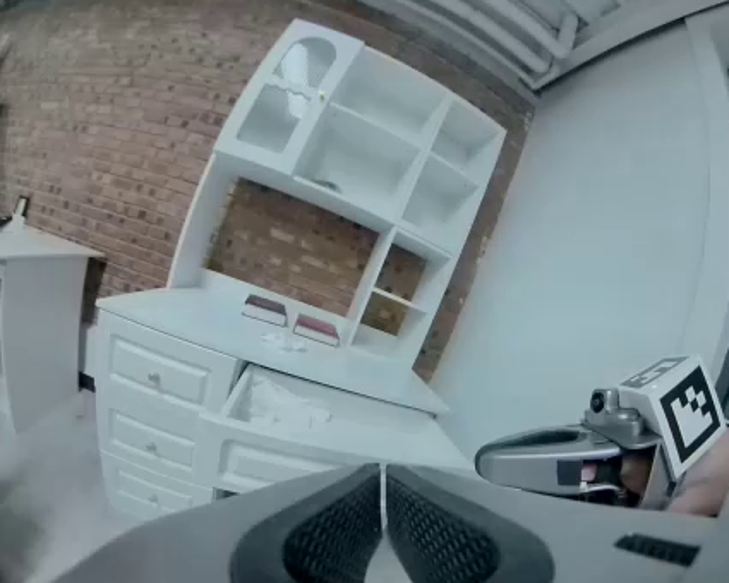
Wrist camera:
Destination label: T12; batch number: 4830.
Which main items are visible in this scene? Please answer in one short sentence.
The scene shows a white cabinet with shelves and drawers, two books, a brick wall, and gripper devices, one of which bears a black-and-white marker.

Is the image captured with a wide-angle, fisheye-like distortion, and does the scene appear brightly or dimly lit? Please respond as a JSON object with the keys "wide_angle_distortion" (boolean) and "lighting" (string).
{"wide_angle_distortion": true, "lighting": "bright"}

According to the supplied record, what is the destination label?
The label is T12.

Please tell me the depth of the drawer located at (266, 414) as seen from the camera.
547 mm

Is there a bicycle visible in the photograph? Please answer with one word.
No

